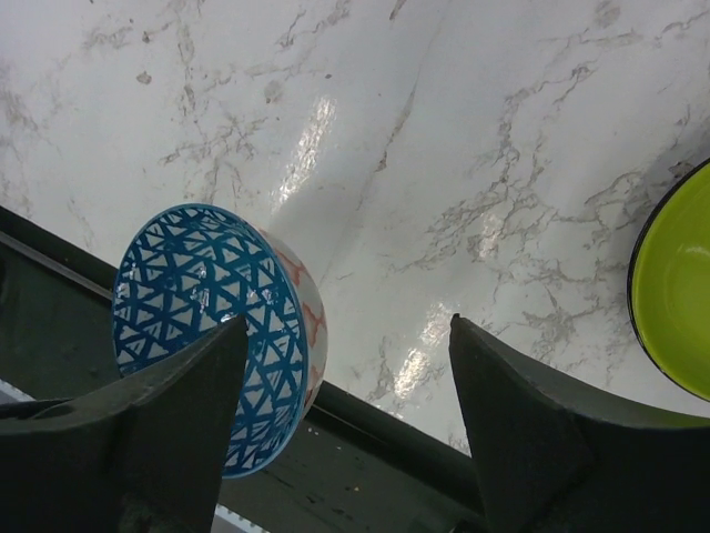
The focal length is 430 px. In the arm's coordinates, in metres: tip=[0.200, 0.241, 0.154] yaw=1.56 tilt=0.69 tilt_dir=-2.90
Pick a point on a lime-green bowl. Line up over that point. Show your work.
Lime-green bowl: at (675, 298)
Where the gripper would land: (393, 255)
Gap right in the picture ≈ 0.164 m
Gap up in the picture ≈ -0.018 m
Picture right, in the arm's axes = (cos(yaw), sin(yaw)) = (cos(1.56), sin(1.56)) = (0.011, 1.000)
Picture up, in the arm's axes = (-sin(yaw), cos(yaw)) = (-1.000, 0.011)
Move = gap right × picture right + gap up × picture up = 0.164 × (0.011, 1.000) + (-0.018) × (-1.000, 0.011) = (0.020, 0.164) m
New position = tip + move = (0.200, 0.241) + (0.020, 0.164) = (0.220, 0.405) m
Distance to move = √(0.020² + 0.164²) = 0.165 m
Lined up to begin with (within 0.02 m)? 0.165 ≥ 0.02, so no
